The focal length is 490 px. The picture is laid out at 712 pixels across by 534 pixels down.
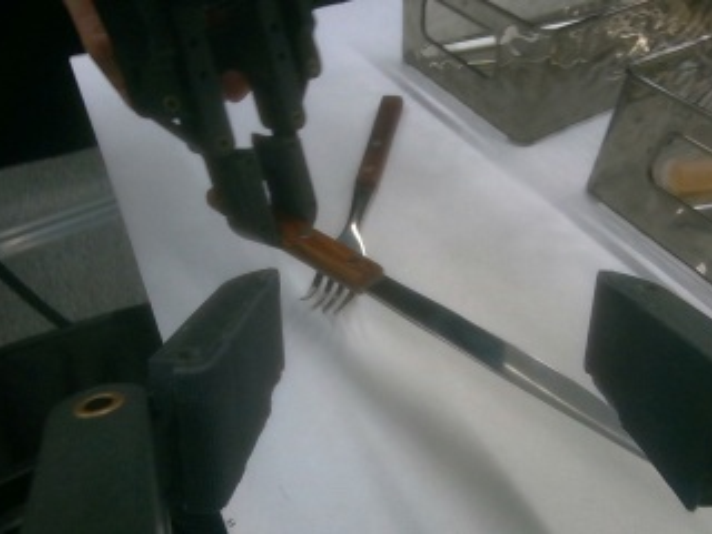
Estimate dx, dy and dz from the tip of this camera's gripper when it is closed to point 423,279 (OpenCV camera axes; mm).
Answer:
(18, -1, 133)

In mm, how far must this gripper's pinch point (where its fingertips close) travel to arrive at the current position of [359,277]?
73

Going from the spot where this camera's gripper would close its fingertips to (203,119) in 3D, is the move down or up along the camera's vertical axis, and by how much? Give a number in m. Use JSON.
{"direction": "up", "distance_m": 0.057}

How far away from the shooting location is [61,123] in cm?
125.4

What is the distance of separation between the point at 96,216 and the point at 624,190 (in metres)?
1.276

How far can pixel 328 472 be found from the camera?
0.184 meters

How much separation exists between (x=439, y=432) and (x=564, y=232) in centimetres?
13.7

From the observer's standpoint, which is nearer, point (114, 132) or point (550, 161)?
point (550, 161)

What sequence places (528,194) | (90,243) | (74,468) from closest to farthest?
(74,468) → (528,194) → (90,243)

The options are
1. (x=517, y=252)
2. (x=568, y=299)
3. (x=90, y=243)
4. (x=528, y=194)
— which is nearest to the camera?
(x=568, y=299)

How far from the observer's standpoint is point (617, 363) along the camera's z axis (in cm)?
8.7

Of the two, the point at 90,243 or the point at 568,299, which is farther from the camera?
the point at 90,243

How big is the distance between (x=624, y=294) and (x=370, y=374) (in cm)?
13.9

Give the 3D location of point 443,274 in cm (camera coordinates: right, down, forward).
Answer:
(4.5, 0.4, 24.5)

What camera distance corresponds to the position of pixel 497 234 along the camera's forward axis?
10.32 inches

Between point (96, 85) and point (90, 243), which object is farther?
point (90, 243)

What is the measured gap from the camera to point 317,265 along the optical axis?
19.4 cm

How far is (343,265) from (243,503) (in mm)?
94

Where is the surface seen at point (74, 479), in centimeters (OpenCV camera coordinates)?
(-3.0, 2.2, 5.3)

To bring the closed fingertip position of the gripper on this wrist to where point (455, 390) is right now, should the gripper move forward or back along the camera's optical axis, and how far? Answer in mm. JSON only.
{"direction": "forward", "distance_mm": 92}

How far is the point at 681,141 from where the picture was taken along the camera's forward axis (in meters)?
0.218

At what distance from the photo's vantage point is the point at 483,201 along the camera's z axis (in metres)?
0.281

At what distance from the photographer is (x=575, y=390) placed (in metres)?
0.195

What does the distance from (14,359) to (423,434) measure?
0.283 m

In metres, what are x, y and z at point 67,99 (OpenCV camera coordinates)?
(-0.699, -0.410, 1.226)

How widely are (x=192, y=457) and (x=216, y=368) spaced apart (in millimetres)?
13

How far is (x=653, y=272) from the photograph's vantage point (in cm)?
23.9
